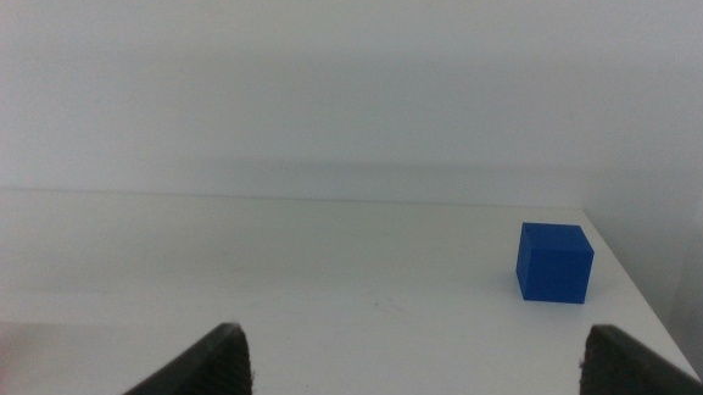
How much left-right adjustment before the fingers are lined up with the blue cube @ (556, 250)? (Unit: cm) Lining my fingers up with the blue cube @ (556, 250) takes a sideways move of 13.3 centimetres right.
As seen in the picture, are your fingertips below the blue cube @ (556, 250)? Yes.
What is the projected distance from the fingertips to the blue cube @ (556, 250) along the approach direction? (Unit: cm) The forward offset of the blue cube @ (556, 250) from the gripper's fingertips along the approach axis is 32.6 centimetres.
